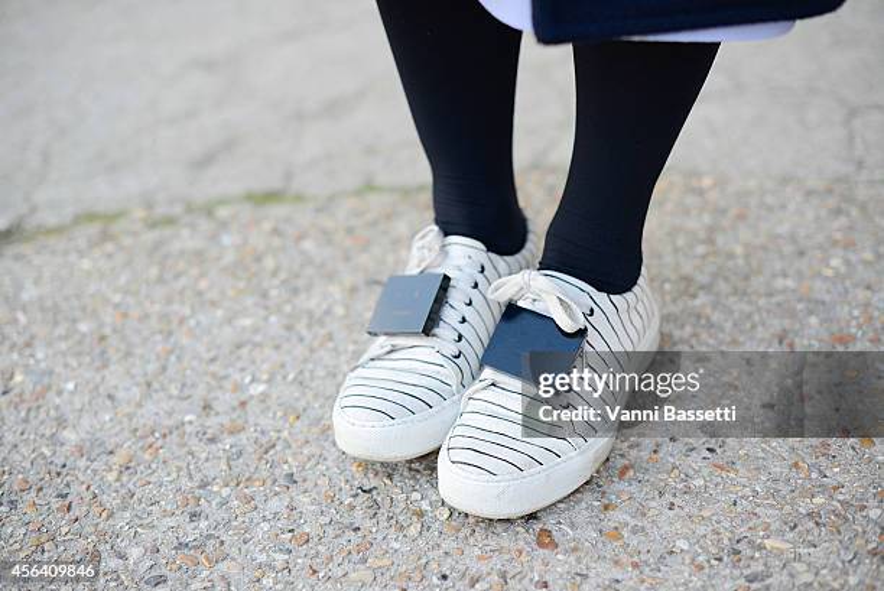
- For the log: distance between the white sneaker located at 497,403 and the sneaker sole located at 536,480?
[a] 36 millimeters
[b] 225 millimeters
[c] 122 millimeters
[d] 66 millimeters
- d
- Let me know whether the sneaker sole located at 536,480 is farther from the camera than 2000 millimeters.
[a] Yes
[b] No
- b
- Judging by depth only, is the navy leather tag on shoe located at 530,346 nearer to the viewer than pixel 302,237?
[a] Yes
[b] No
- a
- Guess how far the white sneaker located at 497,403 is from the lens.
[a] 1039 millimeters
[b] 2361 millimeters
[c] 1566 millimeters
[d] 690 millimeters
- a
- Pixel 445,93 — depth?
[a] 4226 millimeters
[b] 2147 millimeters
[c] 555 millimeters
[d] 1091 millimeters
- d
- Quick one: depth of pixel 44,265?
[a] 2229 millimeters
[b] 573 millimeters
[c] 1417 millimeters
[d] 901 millimeters
- c
- Give the depth of pixel 192,231 relative to the camera.
[a] 1457 millimeters
[b] 2883 millimeters
- a
- Tell me how far it is between pixel 192,231 and the navy leather tag on shoe located at 530,346.
[a] 543 millimeters
[b] 210 millimeters
[c] 131 millimeters
[d] 338 millimeters
- a
